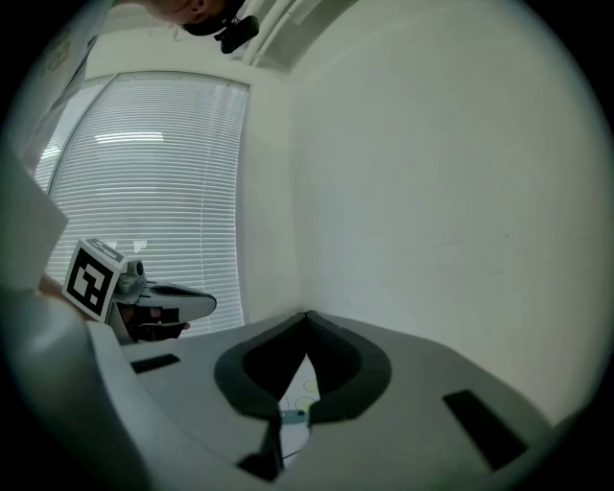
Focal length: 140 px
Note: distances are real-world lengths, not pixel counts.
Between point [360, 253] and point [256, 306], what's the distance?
0.493 m.
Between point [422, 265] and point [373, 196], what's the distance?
0.227 m.
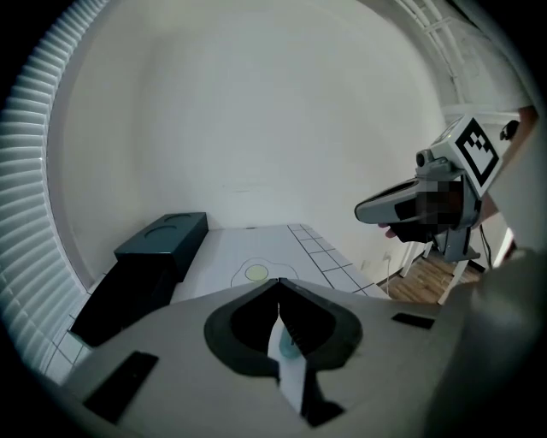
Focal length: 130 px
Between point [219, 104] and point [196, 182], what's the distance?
0.253 m.
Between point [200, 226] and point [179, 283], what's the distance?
0.173 m.
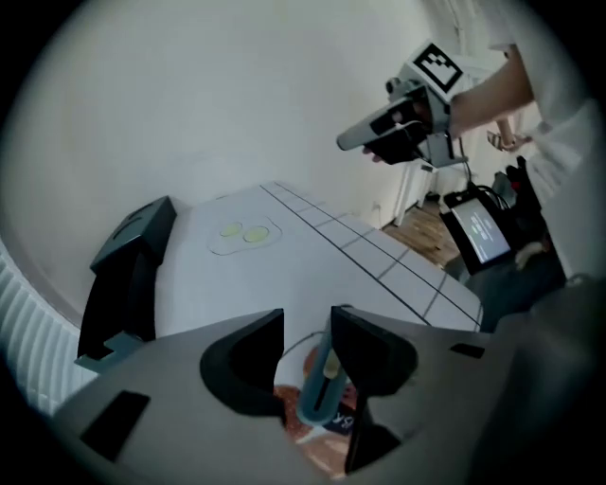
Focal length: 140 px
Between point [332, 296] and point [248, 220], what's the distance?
0.223 m.
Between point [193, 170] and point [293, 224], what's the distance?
0.344 m.
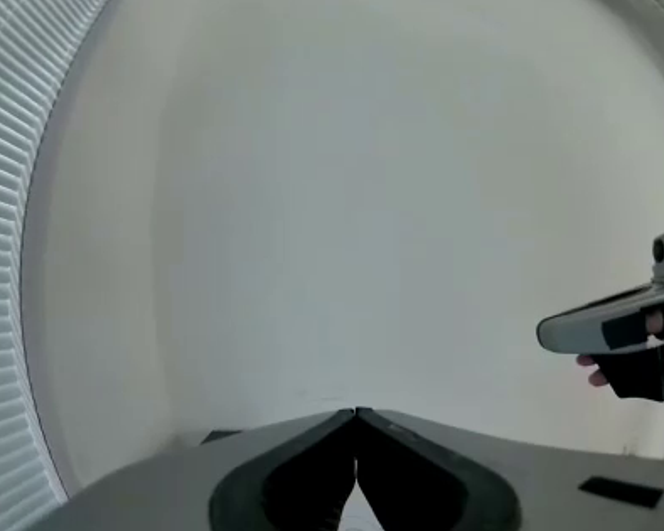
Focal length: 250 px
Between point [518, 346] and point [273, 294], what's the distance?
0.538 m.
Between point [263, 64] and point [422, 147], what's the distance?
0.460 m.
